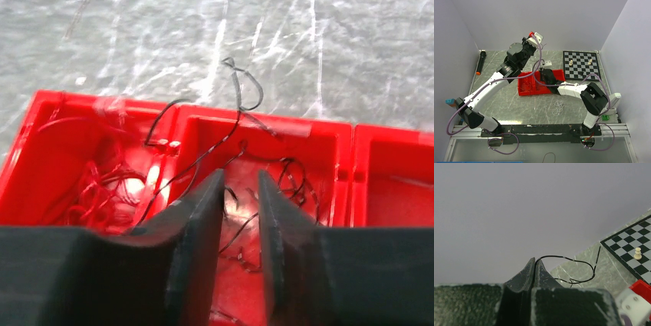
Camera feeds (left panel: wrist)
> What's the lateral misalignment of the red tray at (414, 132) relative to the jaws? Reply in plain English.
Roughly 4 inches to the right.
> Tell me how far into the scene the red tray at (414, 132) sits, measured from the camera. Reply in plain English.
Its depth is about 7 inches.
